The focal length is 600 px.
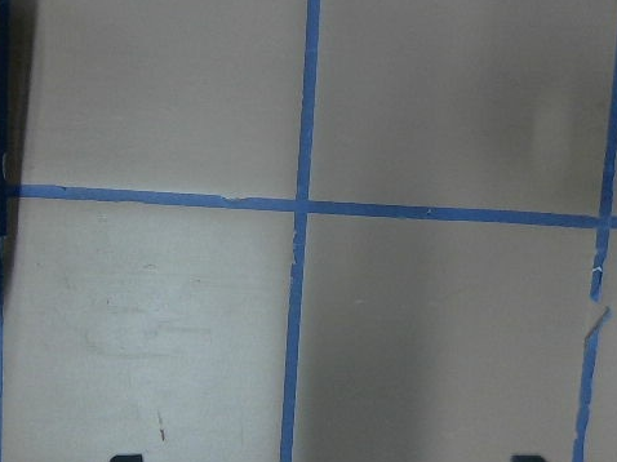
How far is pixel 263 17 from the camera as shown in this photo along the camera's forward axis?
18.35 inches

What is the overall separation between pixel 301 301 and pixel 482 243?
0.493 ft

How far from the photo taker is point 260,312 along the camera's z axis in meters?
0.478

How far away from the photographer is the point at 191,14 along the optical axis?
464mm

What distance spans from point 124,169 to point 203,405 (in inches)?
7.90

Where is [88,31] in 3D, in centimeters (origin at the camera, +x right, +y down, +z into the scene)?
(-17.0, -15.4, 46.1)

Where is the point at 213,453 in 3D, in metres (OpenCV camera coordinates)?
(-0.078, 0.183, 0.482)

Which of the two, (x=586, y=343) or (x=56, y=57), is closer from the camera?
(x=56, y=57)

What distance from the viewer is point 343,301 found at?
0.480m

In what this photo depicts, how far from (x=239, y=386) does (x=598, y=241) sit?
30.8cm

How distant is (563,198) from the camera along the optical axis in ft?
1.587

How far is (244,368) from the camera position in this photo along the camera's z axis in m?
0.479

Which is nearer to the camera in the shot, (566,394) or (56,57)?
(56,57)

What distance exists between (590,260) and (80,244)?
406 millimetres

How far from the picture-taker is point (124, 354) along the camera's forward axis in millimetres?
474

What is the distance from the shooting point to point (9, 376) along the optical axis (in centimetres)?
47.1

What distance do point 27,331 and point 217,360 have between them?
155 millimetres

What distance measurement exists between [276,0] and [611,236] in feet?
1.052

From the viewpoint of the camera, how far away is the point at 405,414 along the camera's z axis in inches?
19.19

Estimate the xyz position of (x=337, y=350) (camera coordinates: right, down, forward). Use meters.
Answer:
(0.023, 0.097, 0.482)
